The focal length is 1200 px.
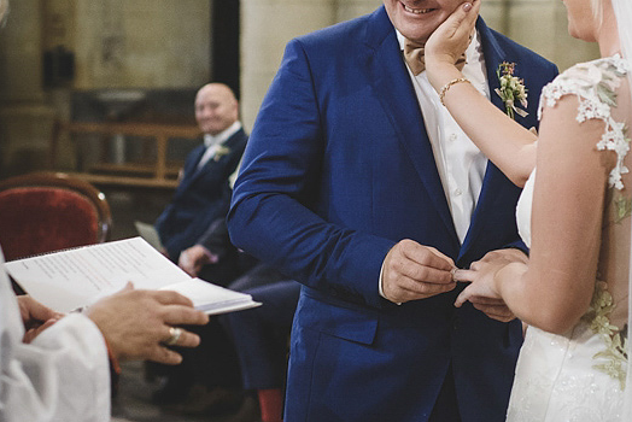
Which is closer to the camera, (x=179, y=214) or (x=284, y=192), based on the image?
(x=284, y=192)

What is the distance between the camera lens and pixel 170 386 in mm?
5412

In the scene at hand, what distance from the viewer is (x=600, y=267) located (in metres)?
1.97

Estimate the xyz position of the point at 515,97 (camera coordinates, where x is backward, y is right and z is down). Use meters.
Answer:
(-2.39, 0.40, -0.23)

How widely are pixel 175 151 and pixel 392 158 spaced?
8.09 metres

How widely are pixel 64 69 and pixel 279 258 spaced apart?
8154mm

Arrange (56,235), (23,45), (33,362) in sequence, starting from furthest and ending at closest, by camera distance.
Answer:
1. (23,45)
2. (56,235)
3. (33,362)

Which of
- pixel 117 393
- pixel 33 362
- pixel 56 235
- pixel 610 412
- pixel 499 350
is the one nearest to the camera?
pixel 33 362

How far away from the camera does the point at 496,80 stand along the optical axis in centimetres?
242

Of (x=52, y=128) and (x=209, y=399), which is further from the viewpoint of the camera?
(x=52, y=128)

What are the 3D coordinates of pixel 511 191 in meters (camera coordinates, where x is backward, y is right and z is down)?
(-2.26, 0.37, -0.04)

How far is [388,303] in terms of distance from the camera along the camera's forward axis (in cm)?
226

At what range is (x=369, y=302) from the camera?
2.24m

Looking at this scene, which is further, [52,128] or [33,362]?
[52,128]

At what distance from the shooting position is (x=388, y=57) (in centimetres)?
236

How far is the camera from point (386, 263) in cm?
211

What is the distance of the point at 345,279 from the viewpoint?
7.13 feet

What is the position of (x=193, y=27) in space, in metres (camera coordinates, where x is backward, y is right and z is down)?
(-10.87, -1.11, -1.67)

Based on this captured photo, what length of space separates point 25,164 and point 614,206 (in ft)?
27.7

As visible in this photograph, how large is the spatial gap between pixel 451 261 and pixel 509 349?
28 centimetres

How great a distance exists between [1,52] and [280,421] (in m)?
5.82

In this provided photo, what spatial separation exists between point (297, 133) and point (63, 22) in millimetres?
8125

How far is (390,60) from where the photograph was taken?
2353mm
